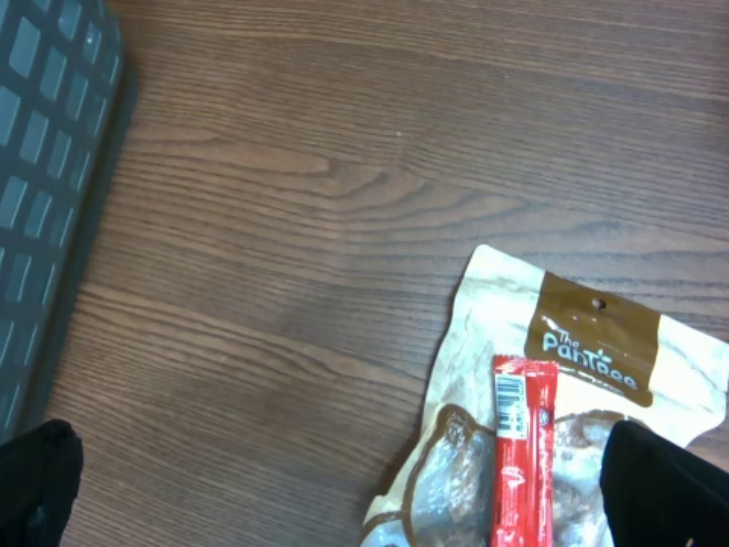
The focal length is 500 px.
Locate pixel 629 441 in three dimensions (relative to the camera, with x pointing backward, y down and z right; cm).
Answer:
(-8.5, 2.8, 4.4)

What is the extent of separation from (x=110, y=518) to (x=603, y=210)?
14.43 inches

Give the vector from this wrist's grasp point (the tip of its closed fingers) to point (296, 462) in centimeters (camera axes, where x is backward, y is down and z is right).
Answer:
(-20.4, 8.2, -3.5)

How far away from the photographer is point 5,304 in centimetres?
25.0

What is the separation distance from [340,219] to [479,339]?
0.116 m

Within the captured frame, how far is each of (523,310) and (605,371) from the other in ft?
0.175

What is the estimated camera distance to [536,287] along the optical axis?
30.2cm

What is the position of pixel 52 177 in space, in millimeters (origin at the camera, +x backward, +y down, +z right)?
(-268, -55, -177)

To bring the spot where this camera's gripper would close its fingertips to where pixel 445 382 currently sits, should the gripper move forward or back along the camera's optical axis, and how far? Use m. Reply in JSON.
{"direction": "forward", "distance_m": 0.199}

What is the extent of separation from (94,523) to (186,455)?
0.073 meters

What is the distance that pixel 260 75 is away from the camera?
13.91 inches

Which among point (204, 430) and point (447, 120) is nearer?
point (204, 430)

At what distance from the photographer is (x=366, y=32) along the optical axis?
35.3cm

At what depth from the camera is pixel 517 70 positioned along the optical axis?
13.31 inches

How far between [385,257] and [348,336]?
0.183ft

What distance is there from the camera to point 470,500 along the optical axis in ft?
0.879

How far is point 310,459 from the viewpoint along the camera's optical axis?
0.299 metres

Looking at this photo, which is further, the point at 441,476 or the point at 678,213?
the point at 678,213

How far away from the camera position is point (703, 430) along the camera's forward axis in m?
0.281

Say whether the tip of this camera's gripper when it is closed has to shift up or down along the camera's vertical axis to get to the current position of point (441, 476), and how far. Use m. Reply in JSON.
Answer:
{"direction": "down", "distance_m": 0.078}

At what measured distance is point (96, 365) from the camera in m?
0.320

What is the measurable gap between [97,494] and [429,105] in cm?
33.6

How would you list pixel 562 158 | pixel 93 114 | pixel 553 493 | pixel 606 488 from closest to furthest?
pixel 606 488, pixel 553 493, pixel 93 114, pixel 562 158

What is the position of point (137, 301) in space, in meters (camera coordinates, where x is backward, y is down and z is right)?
(-0.327, 0.019, -0.155)

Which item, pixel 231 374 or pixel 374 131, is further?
pixel 374 131

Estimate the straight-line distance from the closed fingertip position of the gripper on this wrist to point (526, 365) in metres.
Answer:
0.198

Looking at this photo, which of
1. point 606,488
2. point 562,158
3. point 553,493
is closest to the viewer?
point 606,488
